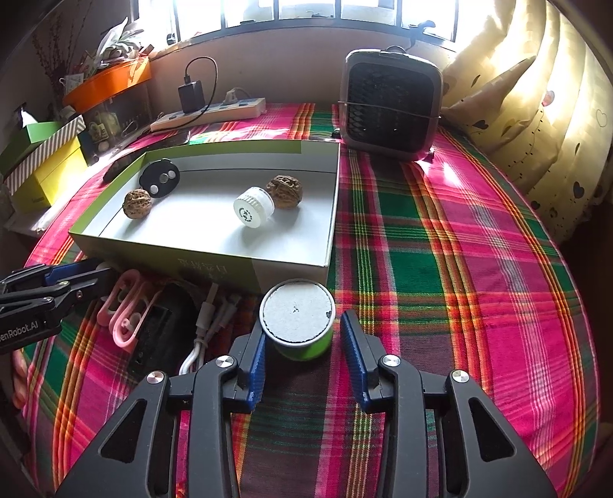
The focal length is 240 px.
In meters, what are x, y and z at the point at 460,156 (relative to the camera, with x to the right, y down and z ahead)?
(0.248, -0.160, 0.293)

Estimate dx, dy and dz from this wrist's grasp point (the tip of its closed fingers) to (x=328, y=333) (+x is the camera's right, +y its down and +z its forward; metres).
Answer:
(0.009, -0.003, -0.028)

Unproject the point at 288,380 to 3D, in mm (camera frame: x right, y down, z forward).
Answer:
(-9, 65, 111)

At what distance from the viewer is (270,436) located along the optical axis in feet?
0.30

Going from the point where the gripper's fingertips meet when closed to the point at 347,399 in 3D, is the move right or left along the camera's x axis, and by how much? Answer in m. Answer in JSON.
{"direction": "right", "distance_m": 0.021}

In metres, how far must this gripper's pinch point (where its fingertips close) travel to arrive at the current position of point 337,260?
0.05

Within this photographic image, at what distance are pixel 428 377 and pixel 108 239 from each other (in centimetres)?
20.4

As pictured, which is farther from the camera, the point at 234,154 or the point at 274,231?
the point at 234,154

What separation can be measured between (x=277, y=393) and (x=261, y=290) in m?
0.06

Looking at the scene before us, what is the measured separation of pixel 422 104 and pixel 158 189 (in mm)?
296

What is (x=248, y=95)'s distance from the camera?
44.7 centimetres

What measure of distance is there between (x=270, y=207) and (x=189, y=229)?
7.5cm

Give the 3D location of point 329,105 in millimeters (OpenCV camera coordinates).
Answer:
(53, -329, 435)

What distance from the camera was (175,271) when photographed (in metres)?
0.14

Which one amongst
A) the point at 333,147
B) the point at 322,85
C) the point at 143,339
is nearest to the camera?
the point at 143,339

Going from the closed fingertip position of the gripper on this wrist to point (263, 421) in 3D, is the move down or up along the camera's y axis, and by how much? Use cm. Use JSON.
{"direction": "down", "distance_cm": 4.6}

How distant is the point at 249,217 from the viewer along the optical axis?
0.17 meters

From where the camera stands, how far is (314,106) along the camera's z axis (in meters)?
0.43

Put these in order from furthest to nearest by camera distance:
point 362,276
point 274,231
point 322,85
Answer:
point 322,85, point 274,231, point 362,276

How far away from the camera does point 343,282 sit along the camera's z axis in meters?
0.15

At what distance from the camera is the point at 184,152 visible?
8.89 inches

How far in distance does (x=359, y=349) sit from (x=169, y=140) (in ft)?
1.34

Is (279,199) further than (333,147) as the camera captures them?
No

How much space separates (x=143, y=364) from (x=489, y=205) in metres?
0.34

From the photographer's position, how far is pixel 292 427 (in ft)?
0.31

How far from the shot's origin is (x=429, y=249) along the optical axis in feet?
0.54

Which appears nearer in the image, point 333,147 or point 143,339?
point 143,339
